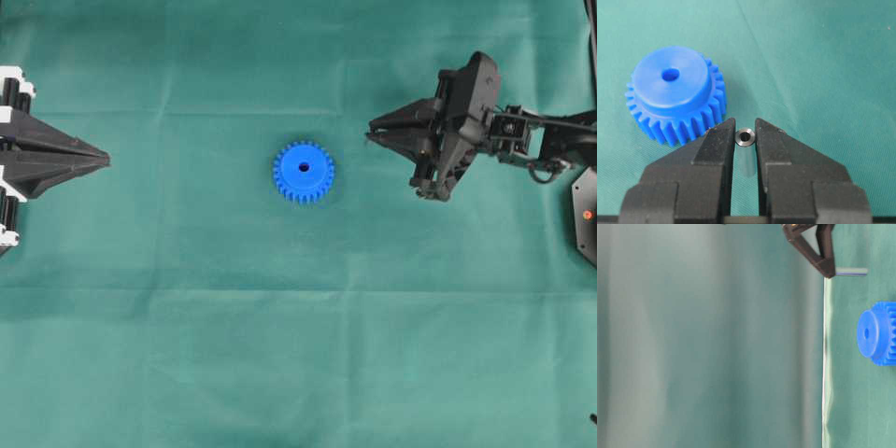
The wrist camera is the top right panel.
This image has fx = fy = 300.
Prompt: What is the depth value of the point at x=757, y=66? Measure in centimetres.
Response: Somewhere near 29.0cm.

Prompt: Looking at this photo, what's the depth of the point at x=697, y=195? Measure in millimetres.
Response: Estimated at 80mm.

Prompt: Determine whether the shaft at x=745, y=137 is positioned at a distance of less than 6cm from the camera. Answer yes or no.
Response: no

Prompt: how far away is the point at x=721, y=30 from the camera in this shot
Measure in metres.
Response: It's 0.316m away.

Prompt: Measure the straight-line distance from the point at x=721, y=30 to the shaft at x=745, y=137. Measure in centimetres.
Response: Somewhere around 19.7cm.

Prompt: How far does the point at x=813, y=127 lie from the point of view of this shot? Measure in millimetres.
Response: 254mm from the camera.

